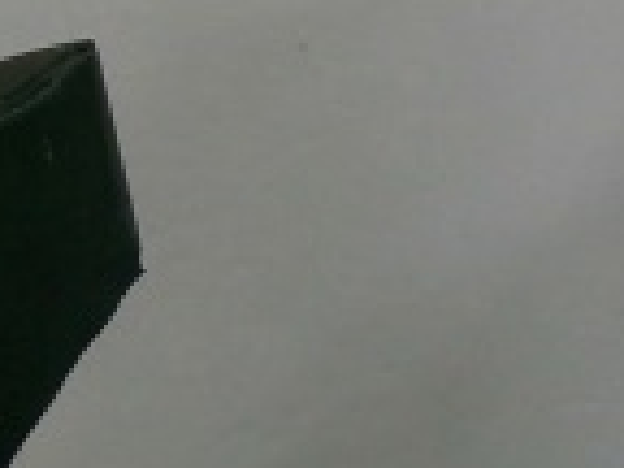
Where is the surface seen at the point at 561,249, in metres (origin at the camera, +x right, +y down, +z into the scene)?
(0.044, 0.003, 0.164)

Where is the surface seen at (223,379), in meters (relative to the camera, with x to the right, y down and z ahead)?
(-0.013, 0.023, 0.162)

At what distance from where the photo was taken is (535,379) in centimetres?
15.5

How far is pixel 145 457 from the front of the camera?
15.8cm

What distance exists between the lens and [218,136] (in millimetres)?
181

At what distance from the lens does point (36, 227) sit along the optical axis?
84 mm

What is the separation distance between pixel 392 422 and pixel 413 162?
0.048m

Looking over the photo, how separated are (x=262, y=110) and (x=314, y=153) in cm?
1.4

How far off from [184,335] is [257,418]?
0.019m

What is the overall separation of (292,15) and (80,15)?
0.041 metres

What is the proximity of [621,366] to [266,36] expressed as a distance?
93 millimetres

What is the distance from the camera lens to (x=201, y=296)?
0.168 metres

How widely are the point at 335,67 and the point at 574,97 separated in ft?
0.153

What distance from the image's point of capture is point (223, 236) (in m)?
0.172

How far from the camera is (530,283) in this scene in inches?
6.36

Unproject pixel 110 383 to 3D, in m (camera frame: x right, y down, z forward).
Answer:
(-0.031, 0.024, 0.164)

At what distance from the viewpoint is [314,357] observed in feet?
0.530

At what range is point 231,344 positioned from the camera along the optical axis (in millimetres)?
164
